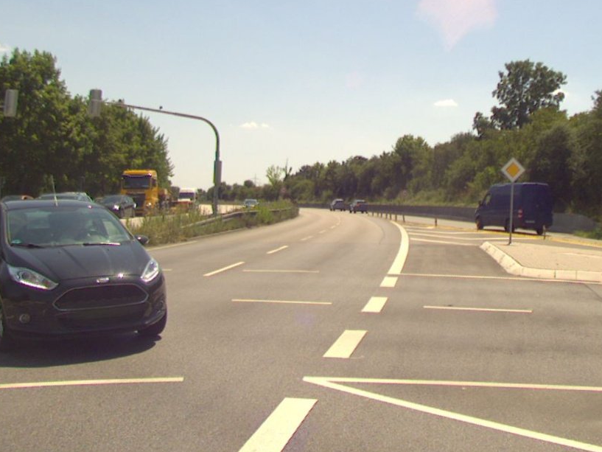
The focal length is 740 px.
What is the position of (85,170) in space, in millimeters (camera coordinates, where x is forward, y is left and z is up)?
(69795, 20296, 5151)

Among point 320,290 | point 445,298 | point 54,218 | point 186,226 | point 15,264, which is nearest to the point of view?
point 15,264

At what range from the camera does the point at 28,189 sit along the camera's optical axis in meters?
59.9

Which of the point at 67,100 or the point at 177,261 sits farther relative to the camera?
the point at 67,100

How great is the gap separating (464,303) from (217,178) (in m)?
26.2

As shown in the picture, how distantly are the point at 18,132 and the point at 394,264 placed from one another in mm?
47112

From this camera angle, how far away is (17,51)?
192 ft

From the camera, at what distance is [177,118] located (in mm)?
36221

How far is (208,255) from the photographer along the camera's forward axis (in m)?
20.1

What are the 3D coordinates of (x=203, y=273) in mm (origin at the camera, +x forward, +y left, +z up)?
(15331, 2009, -942)

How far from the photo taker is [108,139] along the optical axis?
69.9 meters

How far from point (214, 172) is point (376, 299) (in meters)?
25.6

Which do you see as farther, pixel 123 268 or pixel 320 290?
pixel 320 290

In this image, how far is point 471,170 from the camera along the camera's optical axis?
6265 centimetres

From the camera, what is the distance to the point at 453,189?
6708 cm

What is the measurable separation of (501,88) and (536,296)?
5949 centimetres

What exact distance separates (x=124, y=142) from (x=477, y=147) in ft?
124

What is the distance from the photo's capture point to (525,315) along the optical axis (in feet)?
32.6

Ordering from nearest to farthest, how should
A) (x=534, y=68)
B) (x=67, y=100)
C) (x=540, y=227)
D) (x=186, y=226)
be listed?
(x=186, y=226)
(x=540, y=227)
(x=67, y=100)
(x=534, y=68)

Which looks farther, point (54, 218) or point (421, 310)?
point (421, 310)

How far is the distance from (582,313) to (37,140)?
5149 cm

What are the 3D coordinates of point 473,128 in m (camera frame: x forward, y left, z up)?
(68.30, -16.25, 8.89)

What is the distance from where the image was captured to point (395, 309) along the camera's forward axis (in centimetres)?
1056
